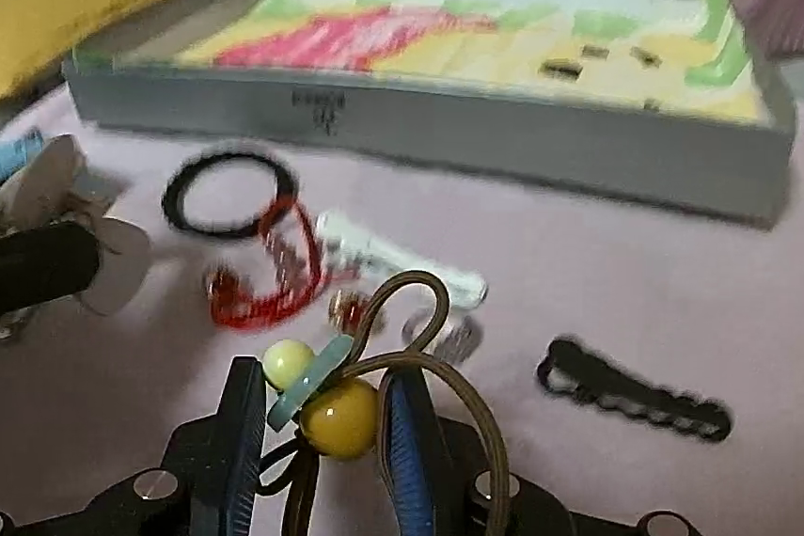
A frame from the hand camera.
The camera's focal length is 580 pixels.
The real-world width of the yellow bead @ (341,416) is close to 1.5 centimetres.
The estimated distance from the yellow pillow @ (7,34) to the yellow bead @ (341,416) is 62.5 centimetres.
